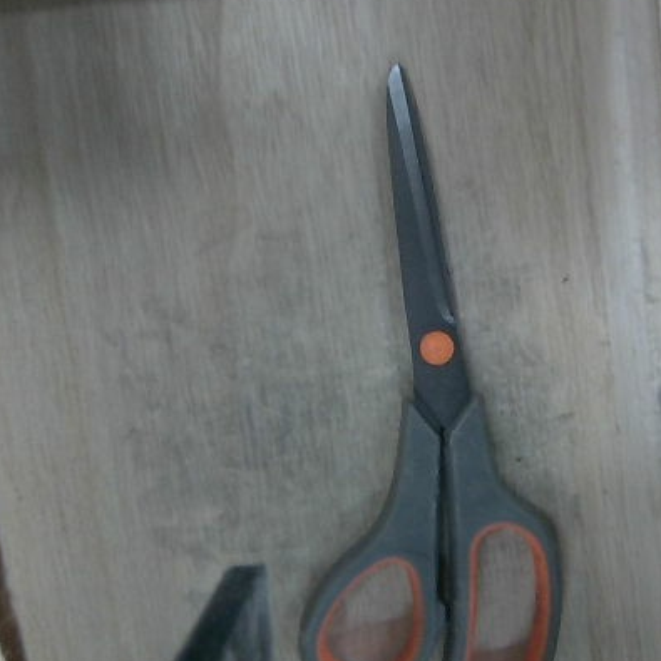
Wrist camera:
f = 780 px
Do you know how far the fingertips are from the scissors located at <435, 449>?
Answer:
7.0 cm
